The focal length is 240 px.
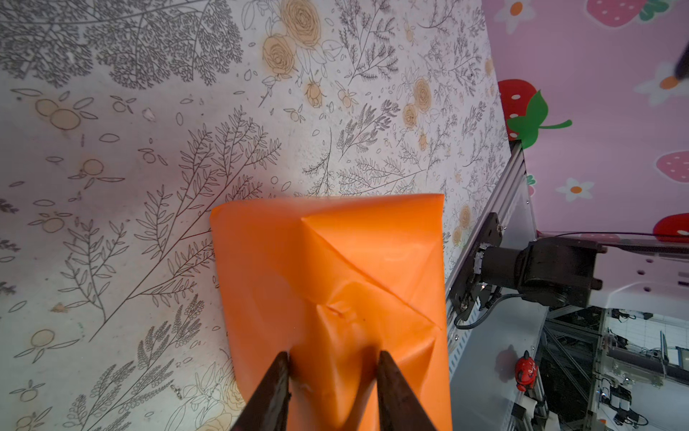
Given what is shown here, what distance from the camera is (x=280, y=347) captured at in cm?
9.9

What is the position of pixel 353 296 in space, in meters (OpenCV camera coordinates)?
(0.006, 0.022, 0.081)

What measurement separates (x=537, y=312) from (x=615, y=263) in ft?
1.800

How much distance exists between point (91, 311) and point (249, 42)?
0.196 metres

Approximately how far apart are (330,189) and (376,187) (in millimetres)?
66

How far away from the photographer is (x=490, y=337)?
1.653 ft

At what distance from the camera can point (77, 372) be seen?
13.6 cm

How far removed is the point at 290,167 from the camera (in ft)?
0.685

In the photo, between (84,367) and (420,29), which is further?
(420,29)

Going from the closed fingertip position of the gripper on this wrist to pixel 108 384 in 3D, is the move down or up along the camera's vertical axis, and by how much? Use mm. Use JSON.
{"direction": "down", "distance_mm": 38}

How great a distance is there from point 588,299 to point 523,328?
420mm

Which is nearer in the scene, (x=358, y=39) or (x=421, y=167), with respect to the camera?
(x=358, y=39)

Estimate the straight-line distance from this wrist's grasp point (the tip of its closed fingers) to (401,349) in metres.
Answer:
0.028

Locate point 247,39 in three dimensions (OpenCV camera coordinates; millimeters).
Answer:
(-66, -132, 181)

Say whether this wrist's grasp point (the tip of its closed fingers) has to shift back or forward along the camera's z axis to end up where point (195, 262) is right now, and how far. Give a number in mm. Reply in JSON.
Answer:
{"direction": "forward", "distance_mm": 75}

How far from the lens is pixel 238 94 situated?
7.06 inches

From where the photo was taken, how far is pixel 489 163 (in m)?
0.464

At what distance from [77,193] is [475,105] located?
0.511 m

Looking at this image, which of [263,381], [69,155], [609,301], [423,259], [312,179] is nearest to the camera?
[263,381]

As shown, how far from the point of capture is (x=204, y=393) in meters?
0.177

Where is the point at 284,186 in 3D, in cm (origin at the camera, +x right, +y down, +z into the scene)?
(-4.3, -3.1, 20.6)

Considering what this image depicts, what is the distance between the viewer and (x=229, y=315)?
0.556ft

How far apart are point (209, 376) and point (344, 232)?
173 mm

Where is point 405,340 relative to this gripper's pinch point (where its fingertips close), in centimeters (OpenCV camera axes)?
(3.0, -0.7, 0.4)

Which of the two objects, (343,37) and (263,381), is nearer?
(263,381)

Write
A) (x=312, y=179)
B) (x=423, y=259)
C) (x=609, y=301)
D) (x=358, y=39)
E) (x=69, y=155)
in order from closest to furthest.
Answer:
(x=423, y=259) → (x=69, y=155) → (x=312, y=179) → (x=358, y=39) → (x=609, y=301)

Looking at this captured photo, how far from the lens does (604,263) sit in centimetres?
29.9
